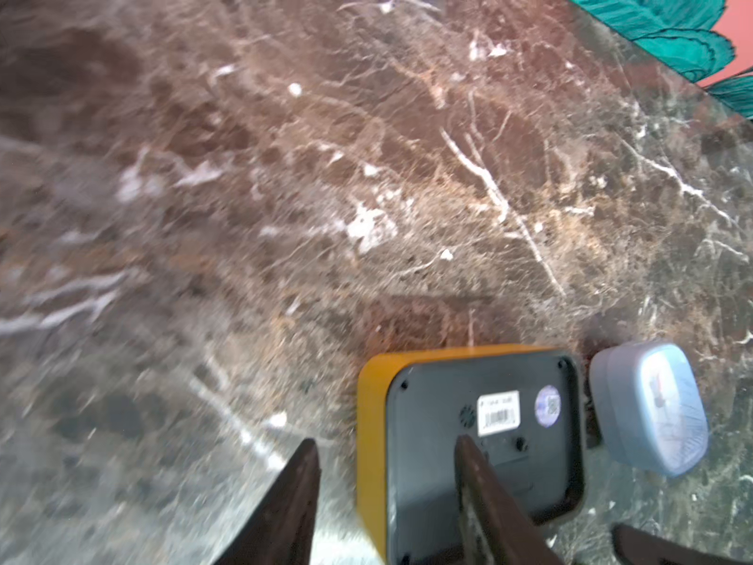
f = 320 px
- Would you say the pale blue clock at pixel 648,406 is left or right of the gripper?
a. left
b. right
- b. right
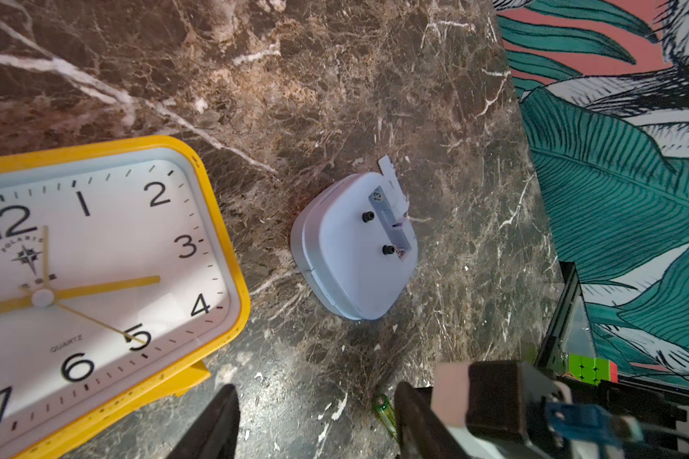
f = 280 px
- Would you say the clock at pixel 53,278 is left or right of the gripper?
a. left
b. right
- a. left
